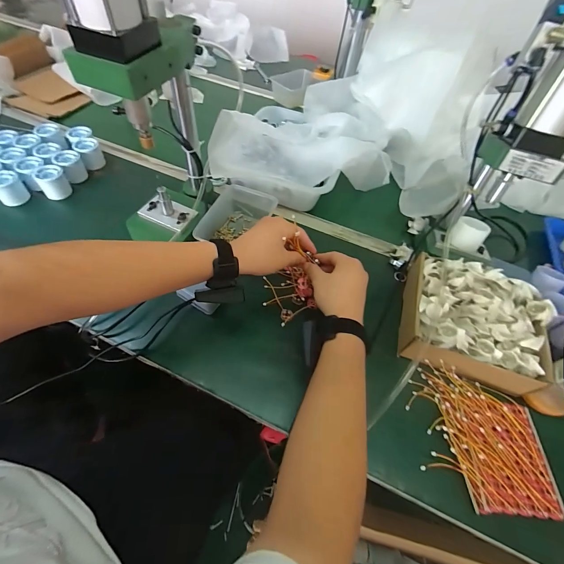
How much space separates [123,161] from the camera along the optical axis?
0.750m

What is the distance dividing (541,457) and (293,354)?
0.361 meters

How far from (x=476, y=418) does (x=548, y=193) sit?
632 mm

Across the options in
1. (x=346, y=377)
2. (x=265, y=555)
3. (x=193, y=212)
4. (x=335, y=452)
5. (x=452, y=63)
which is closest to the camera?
(x=265, y=555)

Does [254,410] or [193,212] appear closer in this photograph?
[254,410]

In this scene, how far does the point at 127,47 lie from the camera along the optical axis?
339mm

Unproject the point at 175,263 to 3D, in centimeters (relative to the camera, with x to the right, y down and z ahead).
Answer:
(-13.7, -2.4, 38.0)

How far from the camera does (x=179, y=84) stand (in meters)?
0.470

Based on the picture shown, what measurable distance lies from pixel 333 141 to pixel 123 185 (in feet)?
1.618

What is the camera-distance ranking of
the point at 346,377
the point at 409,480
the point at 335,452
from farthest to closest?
the point at 409,480
the point at 346,377
the point at 335,452

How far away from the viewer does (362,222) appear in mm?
771

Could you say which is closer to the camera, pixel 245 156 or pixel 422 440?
pixel 422 440

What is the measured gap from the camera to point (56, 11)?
1.570m

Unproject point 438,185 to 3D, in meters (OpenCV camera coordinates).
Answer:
(0.385, -0.240, 0.759)

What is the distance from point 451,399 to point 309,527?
28.2 centimetres

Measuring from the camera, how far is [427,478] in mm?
411

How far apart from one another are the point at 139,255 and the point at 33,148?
558mm

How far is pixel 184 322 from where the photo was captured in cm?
51.2

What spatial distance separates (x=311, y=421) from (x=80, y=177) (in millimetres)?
715

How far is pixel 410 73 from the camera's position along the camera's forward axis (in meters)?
0.693

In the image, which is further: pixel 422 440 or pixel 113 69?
pixel 422 440

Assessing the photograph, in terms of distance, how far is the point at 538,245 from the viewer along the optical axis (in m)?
0.781

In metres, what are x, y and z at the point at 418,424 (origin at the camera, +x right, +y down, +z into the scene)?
(0.201, 0.210, 0.458)
